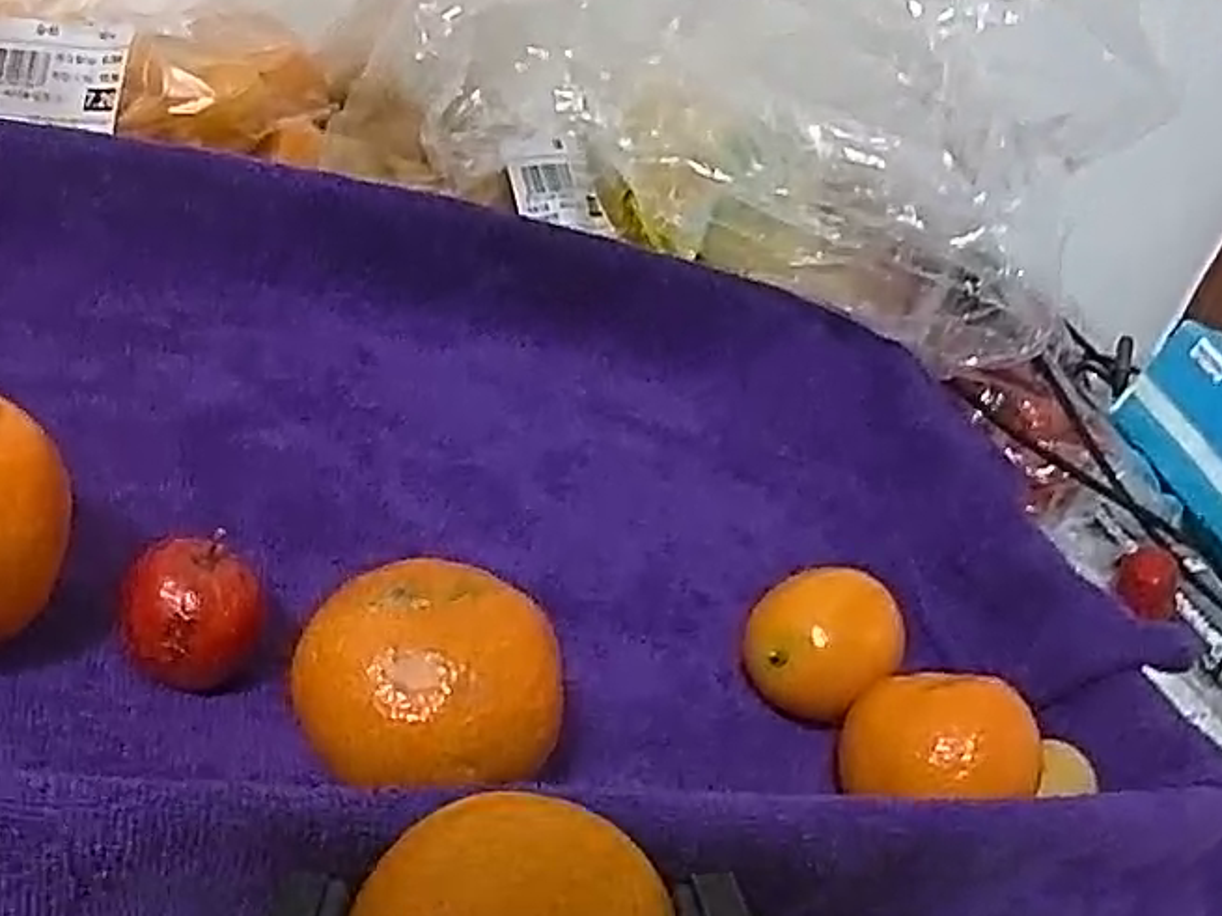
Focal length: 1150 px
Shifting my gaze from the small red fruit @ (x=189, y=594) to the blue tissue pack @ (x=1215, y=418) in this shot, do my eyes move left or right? right
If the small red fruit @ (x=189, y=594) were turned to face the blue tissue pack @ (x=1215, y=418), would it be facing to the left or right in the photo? right
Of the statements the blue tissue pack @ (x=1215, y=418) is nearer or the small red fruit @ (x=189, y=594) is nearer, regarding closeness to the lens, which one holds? the small red fruit is nearer
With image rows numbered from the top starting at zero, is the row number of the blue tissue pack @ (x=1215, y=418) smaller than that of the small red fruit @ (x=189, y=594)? yes
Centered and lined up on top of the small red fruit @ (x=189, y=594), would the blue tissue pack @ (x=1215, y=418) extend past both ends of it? yes
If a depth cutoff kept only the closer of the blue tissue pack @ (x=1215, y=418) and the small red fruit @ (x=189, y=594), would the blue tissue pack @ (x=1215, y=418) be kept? no
